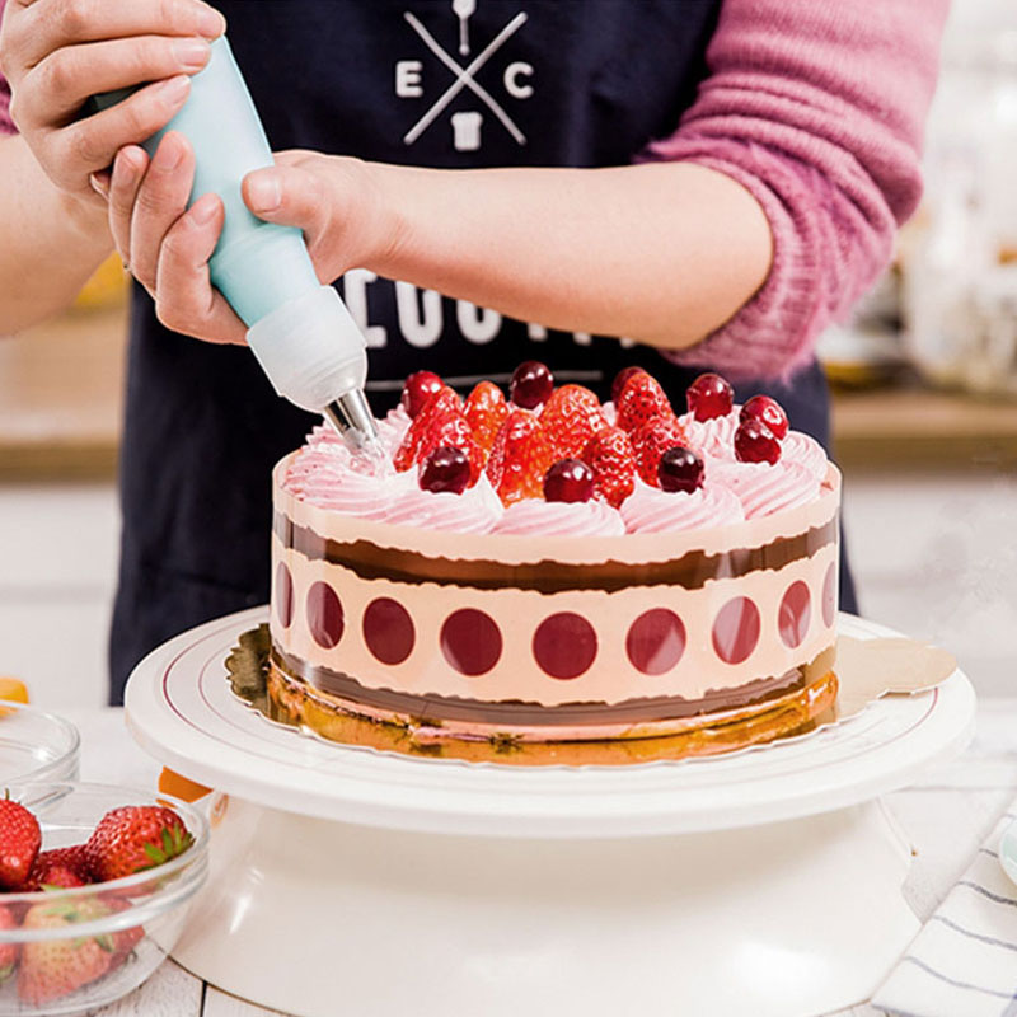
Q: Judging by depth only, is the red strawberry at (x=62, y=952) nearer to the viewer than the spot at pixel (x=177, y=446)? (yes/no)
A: yes
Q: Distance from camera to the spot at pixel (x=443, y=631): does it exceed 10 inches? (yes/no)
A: yes
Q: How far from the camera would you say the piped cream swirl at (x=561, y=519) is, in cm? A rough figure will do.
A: ~83 centimeters
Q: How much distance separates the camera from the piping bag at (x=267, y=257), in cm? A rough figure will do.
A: ~83 centimeters
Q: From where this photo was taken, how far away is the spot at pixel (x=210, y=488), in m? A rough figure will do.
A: ~1.21 meters
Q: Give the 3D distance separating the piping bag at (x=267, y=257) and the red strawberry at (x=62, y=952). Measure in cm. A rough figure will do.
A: ~23 centimeters
